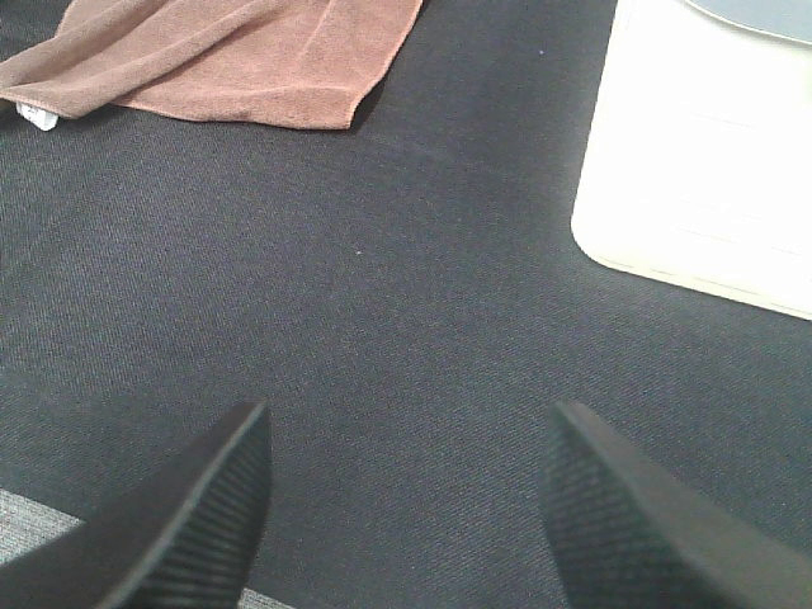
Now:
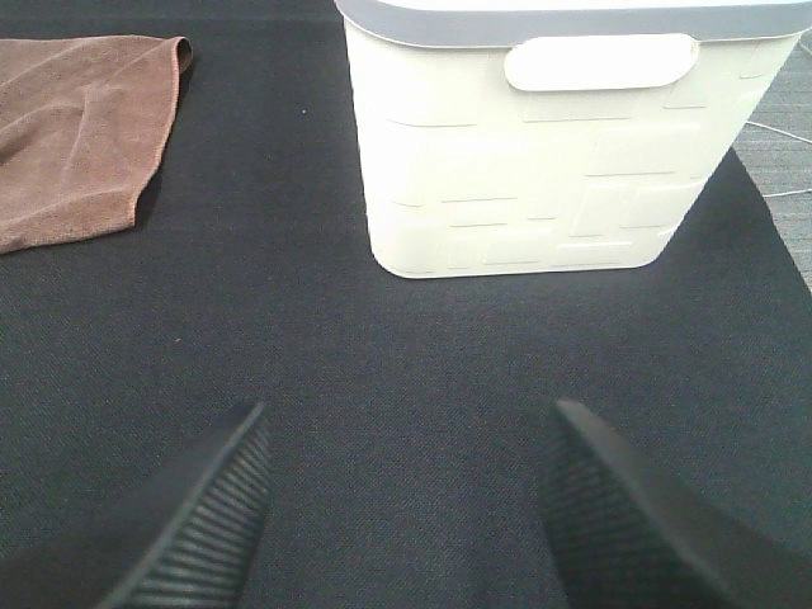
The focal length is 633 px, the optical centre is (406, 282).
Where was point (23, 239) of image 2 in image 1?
[249, 112]
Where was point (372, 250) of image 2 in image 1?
[570, 223]
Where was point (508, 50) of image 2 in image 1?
out of view
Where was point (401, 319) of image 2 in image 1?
[580, 304]
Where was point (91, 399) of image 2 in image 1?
[271, 283]
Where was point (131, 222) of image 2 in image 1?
[346, 125]
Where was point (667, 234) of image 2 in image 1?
out of view
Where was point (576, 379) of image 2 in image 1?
[755, 435]
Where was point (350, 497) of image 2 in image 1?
[478, 465]
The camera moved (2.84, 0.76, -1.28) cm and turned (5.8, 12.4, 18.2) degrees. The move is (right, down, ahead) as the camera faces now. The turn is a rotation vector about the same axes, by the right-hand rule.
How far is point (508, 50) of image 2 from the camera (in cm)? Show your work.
In image 1: out of view, so can't triangulate
Depth ≈ 26.6 cm
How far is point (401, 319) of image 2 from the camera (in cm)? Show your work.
In image 1: (580, 304)
Lens distortion: small
With the camera's turn undone = (580, 304) rotated by (-5.8, -12.4, -18.2) degrees = (450, 333)
Disparity in x = 450 - 401 = 49 px
Pixels from centre = 450 - 406 = 44 px
Depth = (focal length · move right - pixels from centre · move ahead) / disparity = (633 · 2.84 - 44 · (-1.28)) / 49 = (1797.72 - (-56.32)) / 49 = 1854.04 / 49 = 37.8 cm
